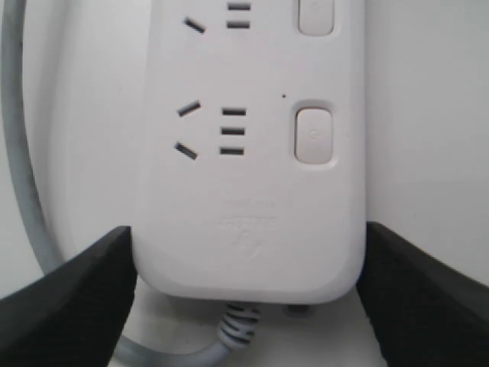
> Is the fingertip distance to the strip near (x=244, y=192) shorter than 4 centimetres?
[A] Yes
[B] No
[A]
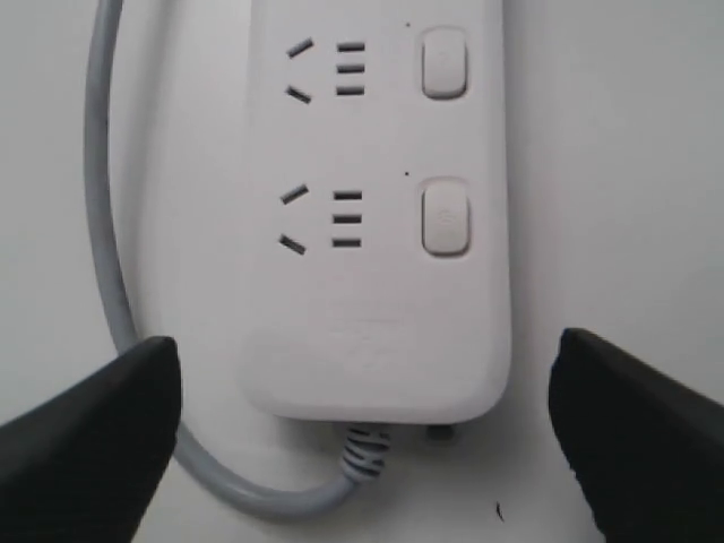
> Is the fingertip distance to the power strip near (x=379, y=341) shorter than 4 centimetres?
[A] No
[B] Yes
[B]
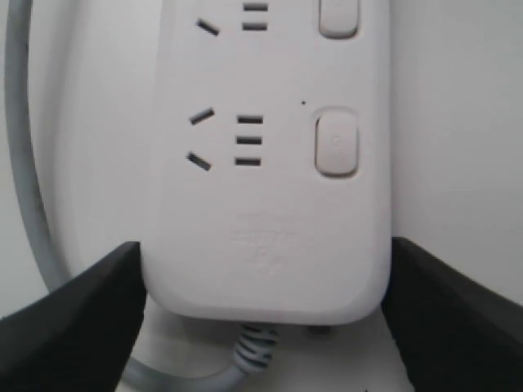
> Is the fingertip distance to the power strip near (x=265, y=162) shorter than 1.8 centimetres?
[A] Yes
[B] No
[B]
